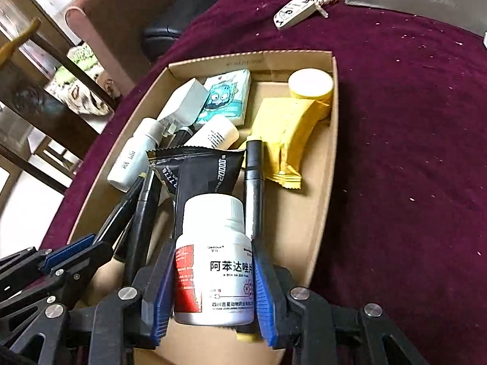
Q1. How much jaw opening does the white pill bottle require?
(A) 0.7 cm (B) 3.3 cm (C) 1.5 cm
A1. (B)

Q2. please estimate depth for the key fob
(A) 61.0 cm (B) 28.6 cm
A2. (B)

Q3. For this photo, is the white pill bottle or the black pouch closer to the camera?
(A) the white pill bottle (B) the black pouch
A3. (A)

